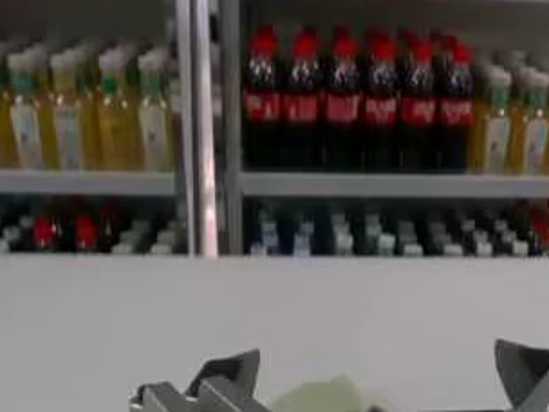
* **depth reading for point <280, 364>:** 42.3cm
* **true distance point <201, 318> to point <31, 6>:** 110.0cm
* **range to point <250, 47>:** 114.8cm
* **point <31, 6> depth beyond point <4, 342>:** 89.7cm
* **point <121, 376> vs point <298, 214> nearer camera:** point <121, 376>
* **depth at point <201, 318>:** 48.5cm
